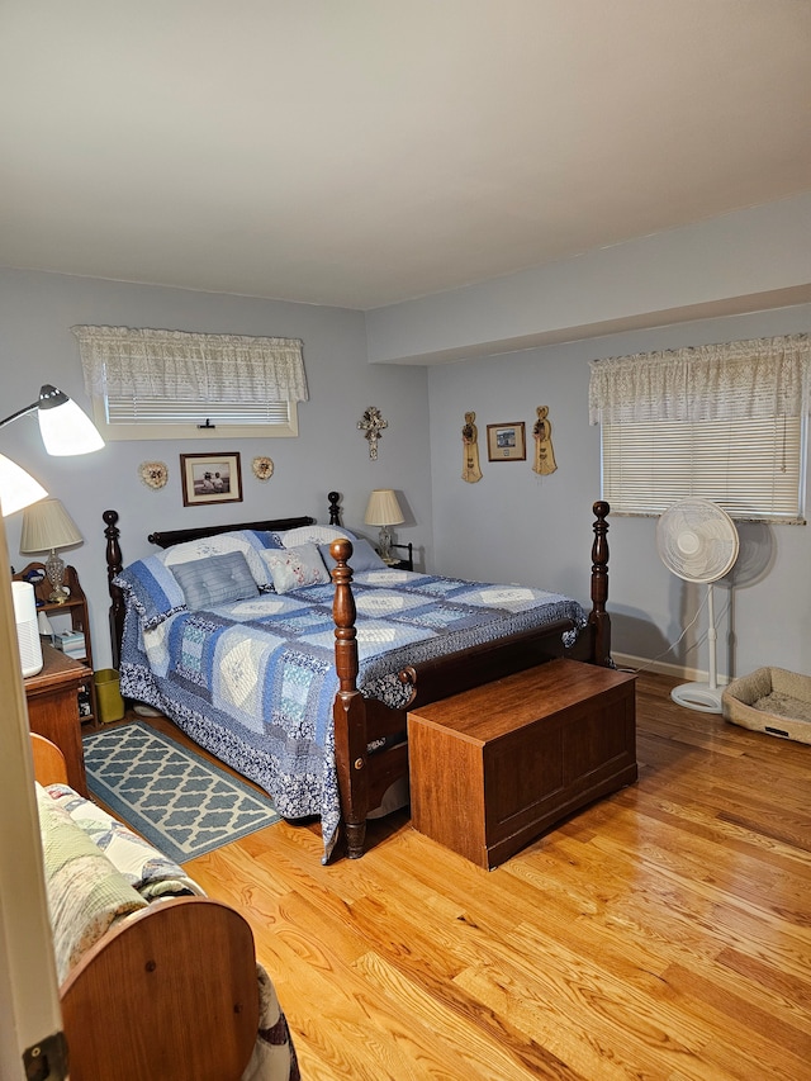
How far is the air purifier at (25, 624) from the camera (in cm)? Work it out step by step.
Edges: (22, 581), (33, 676)
Physical span ≈ 30.4 cm
Span in pixels = √((33 − 22)² + (676 − 581)²) = 96 px
Focal length ≈ 730 px
Depth = focal length × physical span ÷ span in pixels = 730 × 30.4 ÷ 96 = 231.2 cm
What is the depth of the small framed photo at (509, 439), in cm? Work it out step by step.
Edges: (506, 423), (506, 462)
Physical span ≈ 28.6 cm
Span in pixels = 462 − 423 = 39 px
Depth = focal length × physical span ÷ span in pixels = 730 × 28.6 ÷ 39 = 535.3 cm
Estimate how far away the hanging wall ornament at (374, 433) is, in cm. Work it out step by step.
Edges: (382, 414), (369, 457)
Physical span ≈ 33.4 cm
Span in pixels = √((382 − 369)² + (457 − 414)²) = 45 px
Depth = focal length × physical span ÷ span in pixels = 730 × 33.4 ÷ 45 = 541.8 cm
